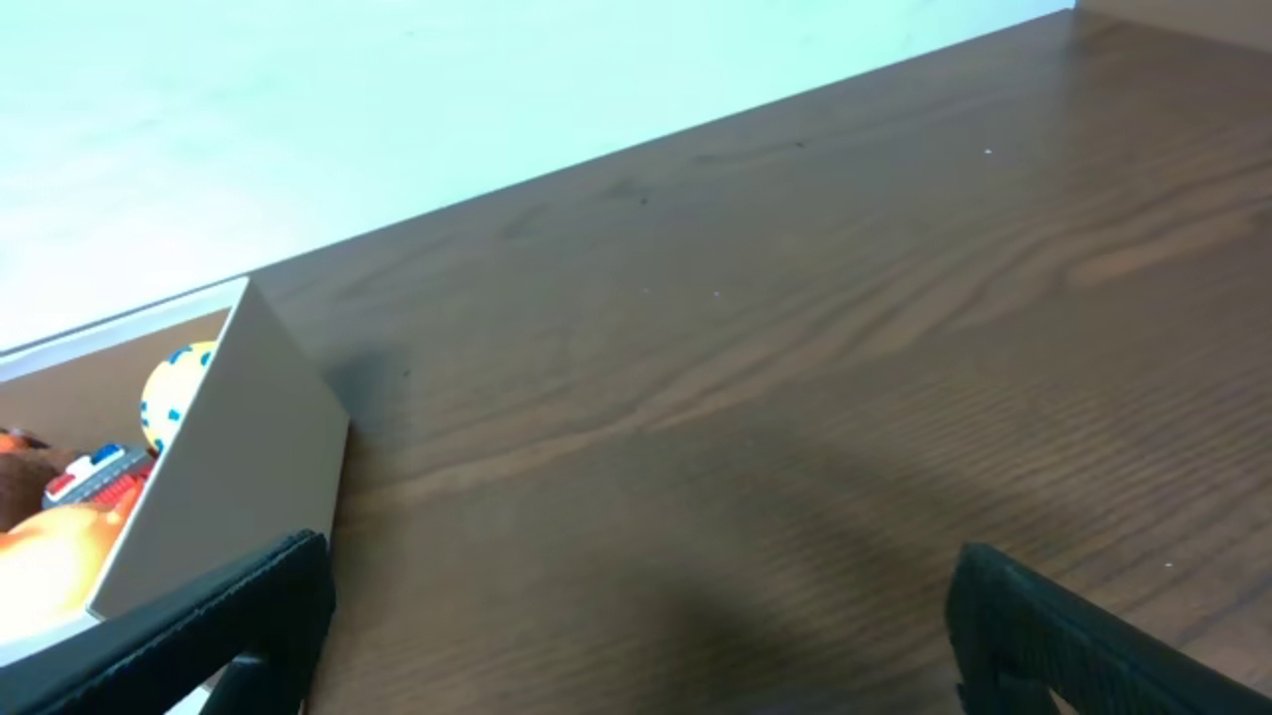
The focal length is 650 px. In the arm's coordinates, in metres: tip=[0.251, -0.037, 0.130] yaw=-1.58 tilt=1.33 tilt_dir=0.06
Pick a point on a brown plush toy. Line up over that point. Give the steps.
Brown plush toy: at (32, 463)
Spot straight below the gripper: below the picture
Gap right in the picture: about -0.318 m
Gap up in the picture: about 0.153 m
Picture right, in the arm's axes = (cos(yaw), sin(yaw)) = (cos(-1.58), sin(-1.58)) = (-0.009, -1.000)
Picture up, in the arm's axes = (-sin(yaw), cos(yaw)) = (1.000, -0.009)
Move = gap right * picture right + gap up * picture up = -0.318 * (-0.009, -1.000) + 0.153 * (1.000, -0.009) = (0.156, 0.317) m
Target = tip + move = (0.251, -0.037) + (0.156, 0.317) = (0.407, 0.280) m
Length of the move = sqrt(0.156^2 + 0.317^2) = 0.353 m
Lined up to begin with (within 0.02 m)? 0.353 >= 0.02, so no
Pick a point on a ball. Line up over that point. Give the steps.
Ball: at (169, 388)
Spot straight below the gripper: below the picture
Gap right in the picture: about -0.227 m
Gap up in the picture: about 0.160 m
Picture right, in the arm's axes = (cos(yaw), sin(yaw)) = (cos(-1.58), sin(-1.58)) = (-0.009, -1.000)
Picture up, in the arm's axes = (-sin(yaw), cos(yaw)) = (1.000, -0.009)
Move = gap right * picture right + gap up * picture up = -0.227 * (-0.009, -1.000) + 0.160 * (1.000, -0.009) = (0.162, 0.226) m
Target = tip + move = (0.251, -0.037) + (0.162, 0.226) = (0.413, 0.189) m
Length of the move = sqrt(0.162^2 + 0.226^2) = 0.278 m
Lined up to begin with (within 0.02 m)? 0.278 >= 0.02, so no
